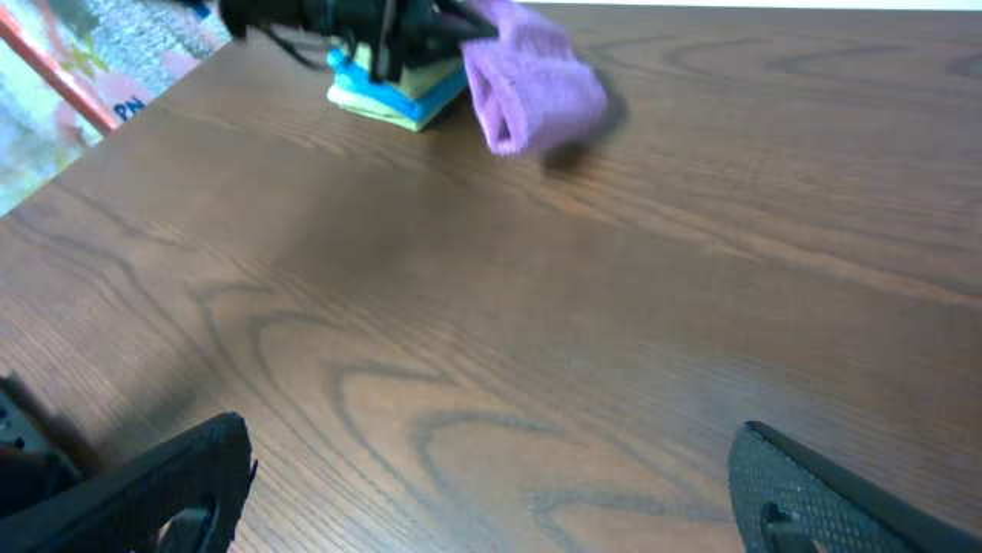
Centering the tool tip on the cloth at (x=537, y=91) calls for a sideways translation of 0.04 meters to the right.
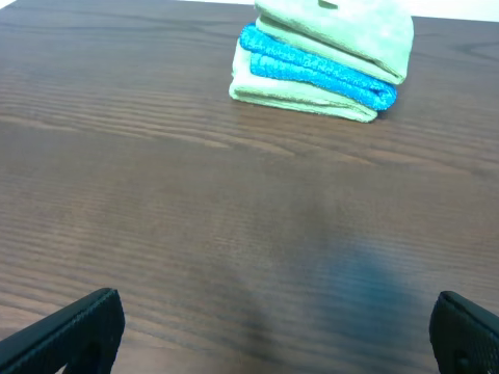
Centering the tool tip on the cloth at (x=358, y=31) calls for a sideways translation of 0.08 meters to the right.
